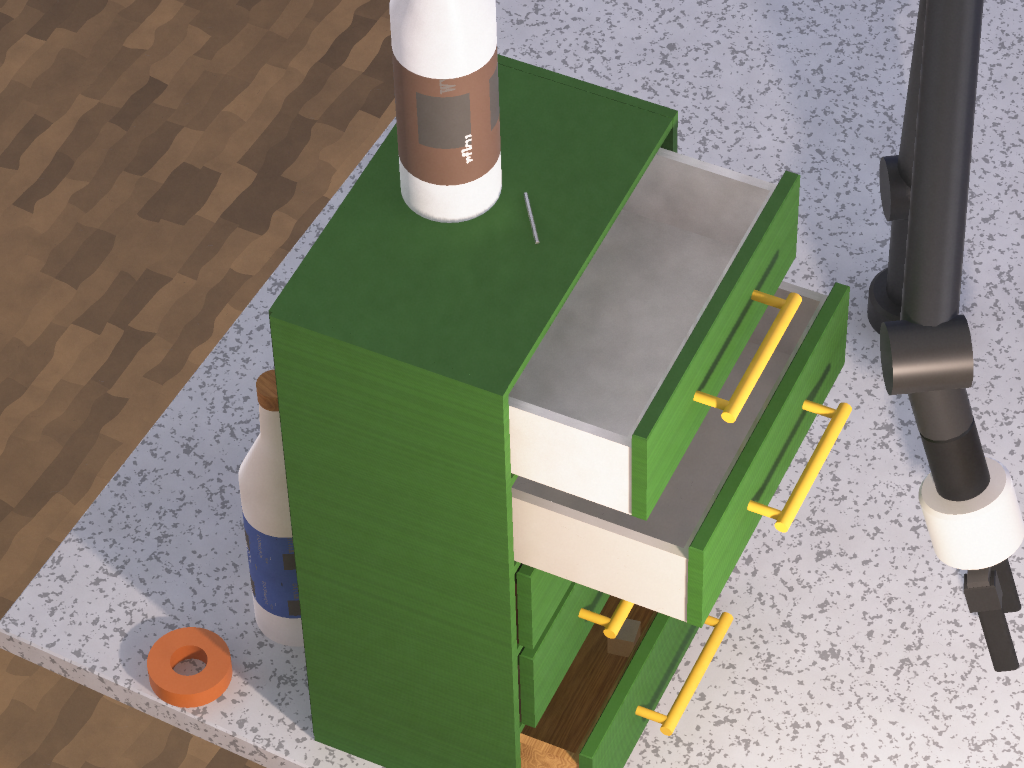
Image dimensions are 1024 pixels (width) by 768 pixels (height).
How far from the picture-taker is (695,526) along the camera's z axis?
2848 mm

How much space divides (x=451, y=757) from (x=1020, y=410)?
25.56 inches

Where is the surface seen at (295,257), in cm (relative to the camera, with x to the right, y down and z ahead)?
(-20.2, -11.8, 348.3)

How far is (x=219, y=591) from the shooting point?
322.9 cm

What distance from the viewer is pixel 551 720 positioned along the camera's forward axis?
3118mm

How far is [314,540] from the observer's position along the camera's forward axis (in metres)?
2.906

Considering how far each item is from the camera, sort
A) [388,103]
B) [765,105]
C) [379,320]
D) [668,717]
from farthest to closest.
1. [388,103]
2. [765,105]
3. [668,717]
4. [379,320]

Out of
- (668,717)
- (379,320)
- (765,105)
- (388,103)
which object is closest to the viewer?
(379,320)

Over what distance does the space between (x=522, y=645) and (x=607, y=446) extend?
286mm

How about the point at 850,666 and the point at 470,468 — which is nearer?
the point at 470,468

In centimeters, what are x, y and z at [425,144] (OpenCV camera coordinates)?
(-6.3, -17.4, 271.8)

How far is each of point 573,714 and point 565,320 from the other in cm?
42.6

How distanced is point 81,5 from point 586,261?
212.8 centimetres

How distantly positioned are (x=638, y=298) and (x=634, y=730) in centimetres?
41.6

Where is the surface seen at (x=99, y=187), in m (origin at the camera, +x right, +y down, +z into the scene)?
(-0.502, -0.239, 4.544)

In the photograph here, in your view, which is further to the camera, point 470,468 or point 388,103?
point 388,103

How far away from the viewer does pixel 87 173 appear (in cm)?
456.0

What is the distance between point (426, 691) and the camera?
9.817 feet

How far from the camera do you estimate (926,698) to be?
3.139m

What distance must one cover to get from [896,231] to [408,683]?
65.2 cm

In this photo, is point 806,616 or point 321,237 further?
point 806,616

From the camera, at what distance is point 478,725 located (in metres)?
2.994

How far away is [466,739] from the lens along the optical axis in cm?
301.8
